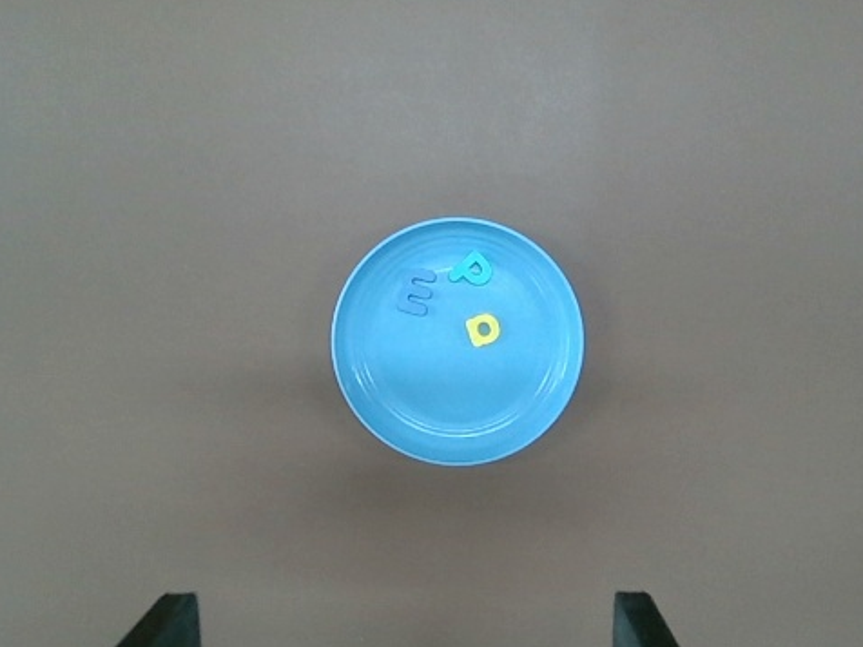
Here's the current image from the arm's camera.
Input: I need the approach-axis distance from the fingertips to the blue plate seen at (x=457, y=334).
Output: ~403 millimeters.
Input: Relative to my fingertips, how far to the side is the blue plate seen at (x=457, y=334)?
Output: 13 millimeters right.
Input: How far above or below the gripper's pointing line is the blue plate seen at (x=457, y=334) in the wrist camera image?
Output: 34 millimeters up.
